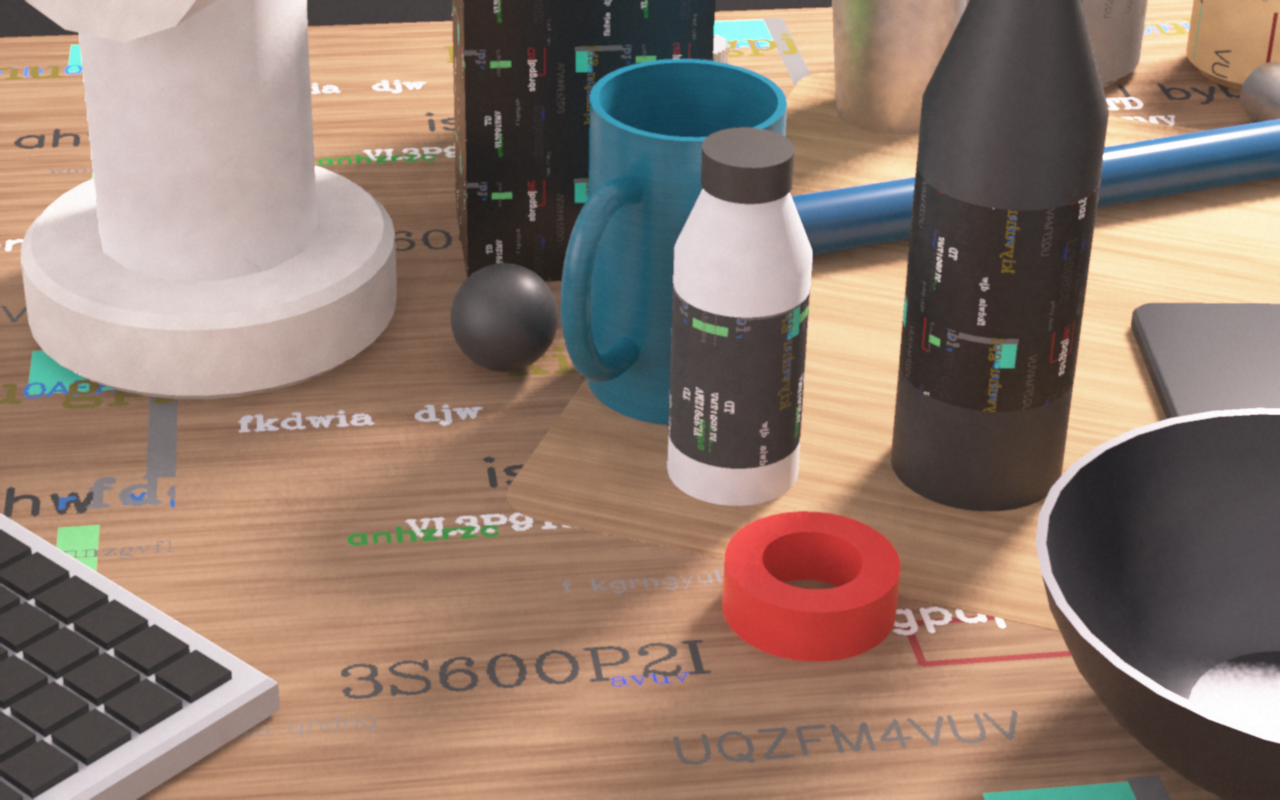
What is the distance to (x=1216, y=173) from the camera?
3.428 feet

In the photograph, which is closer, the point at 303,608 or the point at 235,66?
the point at 303,608

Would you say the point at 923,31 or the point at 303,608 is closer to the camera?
the point at 303,608

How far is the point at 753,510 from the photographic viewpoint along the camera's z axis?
0.84 meters

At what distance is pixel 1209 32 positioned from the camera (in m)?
1.15

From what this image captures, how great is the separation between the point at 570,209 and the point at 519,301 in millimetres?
79

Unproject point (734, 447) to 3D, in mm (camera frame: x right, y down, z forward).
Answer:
(32, 16, 833)

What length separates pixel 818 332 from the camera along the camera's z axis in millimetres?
949

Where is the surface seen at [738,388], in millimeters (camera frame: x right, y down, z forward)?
(33, -4, 821)

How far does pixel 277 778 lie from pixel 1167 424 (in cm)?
29.6

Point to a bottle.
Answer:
(739, 325)

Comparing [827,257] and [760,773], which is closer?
[760,773]

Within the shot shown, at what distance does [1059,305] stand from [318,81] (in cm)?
44.9

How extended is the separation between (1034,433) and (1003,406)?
0.058ft

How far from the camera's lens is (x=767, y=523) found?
803mm

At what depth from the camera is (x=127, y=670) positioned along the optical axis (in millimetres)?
733

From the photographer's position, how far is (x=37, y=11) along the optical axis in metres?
1.39

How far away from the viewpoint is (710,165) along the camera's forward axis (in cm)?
79.4
